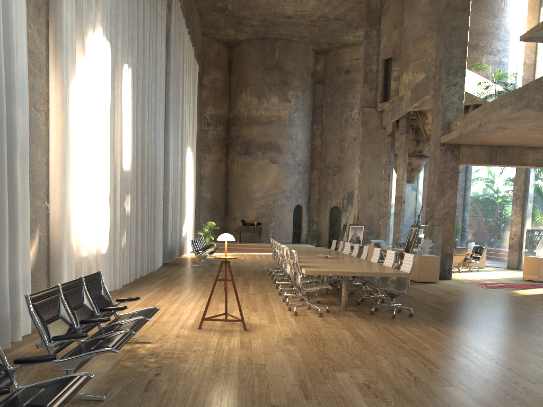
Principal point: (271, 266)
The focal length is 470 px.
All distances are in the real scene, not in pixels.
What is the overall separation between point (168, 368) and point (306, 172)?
2399 centimetres

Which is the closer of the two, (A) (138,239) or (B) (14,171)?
(B) (14,171)

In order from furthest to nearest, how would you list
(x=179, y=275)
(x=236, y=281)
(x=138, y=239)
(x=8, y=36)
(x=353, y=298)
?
(x=179, y=275)
(x=236, y=281)
(x=138, y=239)
(x=353, y=298)
(x=8, y=36)

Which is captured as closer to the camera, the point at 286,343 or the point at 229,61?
the point at 286,343

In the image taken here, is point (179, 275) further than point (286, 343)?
Yes

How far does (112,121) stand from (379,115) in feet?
46.5

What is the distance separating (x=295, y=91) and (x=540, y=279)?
57.1 feet

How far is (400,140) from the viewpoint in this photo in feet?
62.9

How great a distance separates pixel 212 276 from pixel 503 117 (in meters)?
7.68

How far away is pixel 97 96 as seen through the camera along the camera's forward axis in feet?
24.5

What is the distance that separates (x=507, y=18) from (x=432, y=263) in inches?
377

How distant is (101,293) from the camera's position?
17.0 feet

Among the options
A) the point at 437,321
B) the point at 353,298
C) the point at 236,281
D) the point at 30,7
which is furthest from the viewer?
the point at 236,281

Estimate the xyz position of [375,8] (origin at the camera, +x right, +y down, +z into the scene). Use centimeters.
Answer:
(433, -1078, 1947)

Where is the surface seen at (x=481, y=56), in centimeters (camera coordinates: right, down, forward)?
(702, -702, 1561)

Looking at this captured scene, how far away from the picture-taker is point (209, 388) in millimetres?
4014

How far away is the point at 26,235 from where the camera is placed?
519cm

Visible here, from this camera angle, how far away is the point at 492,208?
118ft

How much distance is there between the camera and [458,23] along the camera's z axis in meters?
12.8

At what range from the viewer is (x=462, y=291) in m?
11.1

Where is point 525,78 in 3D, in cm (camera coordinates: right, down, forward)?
(950, -705, 1744)

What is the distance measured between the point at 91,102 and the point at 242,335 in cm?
429

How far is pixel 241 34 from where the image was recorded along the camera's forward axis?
82.3 ft
